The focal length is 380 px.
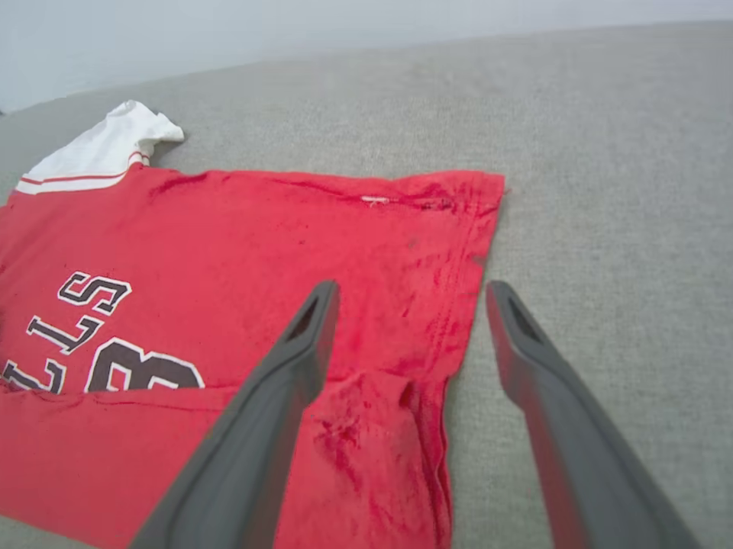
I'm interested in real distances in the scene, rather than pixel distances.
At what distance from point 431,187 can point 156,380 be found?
0.197 meters

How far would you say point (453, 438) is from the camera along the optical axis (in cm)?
16.8

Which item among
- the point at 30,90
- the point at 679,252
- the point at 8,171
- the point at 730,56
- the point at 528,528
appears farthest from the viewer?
the point at 30,90

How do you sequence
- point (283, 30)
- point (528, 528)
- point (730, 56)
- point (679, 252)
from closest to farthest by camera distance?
point (528, 528) → point (679, 252) → point (730, 56) → point (283, 30)

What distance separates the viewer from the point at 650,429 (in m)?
0.147

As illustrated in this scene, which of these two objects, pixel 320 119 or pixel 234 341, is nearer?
pixel 234 341

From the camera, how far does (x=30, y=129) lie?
0.502m

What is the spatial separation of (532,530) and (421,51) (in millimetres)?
380

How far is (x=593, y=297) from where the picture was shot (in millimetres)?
178

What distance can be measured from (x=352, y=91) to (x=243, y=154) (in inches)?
4.28

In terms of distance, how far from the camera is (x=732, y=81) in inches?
9.04

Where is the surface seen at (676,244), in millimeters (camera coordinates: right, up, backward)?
(165, 16, -180)

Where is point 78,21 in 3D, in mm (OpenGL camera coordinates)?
(-462, 406, -615)

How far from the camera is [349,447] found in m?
0.171

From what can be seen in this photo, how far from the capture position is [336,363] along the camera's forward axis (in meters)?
0.194

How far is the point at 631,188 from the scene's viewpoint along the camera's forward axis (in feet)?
0.663

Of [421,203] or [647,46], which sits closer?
[421,203]

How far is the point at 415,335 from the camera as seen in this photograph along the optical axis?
19.0cm

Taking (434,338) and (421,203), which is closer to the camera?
(434,338)

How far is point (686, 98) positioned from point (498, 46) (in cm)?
16.1

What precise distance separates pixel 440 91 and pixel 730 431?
0.936 ft

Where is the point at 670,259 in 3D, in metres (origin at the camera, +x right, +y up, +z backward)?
(0.158, 0.008, -0.176)
